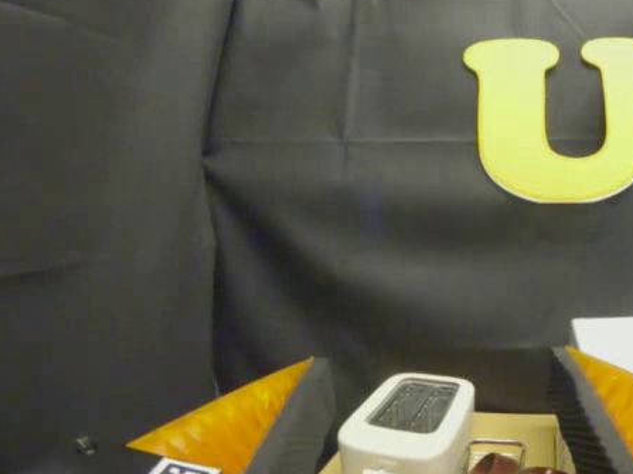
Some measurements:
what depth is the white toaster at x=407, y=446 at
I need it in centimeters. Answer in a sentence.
The distance between the lens and the white toaster at x=407, y=446 is 45.1 centimetres.
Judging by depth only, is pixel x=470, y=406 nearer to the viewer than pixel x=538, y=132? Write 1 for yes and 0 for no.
1
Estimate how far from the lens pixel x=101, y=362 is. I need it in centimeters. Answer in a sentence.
The picture puts pixel x=101, y=362 at a depth of 66.3 centimetres.
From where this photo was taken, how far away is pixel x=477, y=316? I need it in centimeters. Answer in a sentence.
Pixel x=477, y=316 appears at a camera distance of 72.8 centimetres.
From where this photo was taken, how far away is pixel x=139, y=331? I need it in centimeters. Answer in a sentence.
Pixel x=139, y=331 is at a depth of 73.8 centimetres.
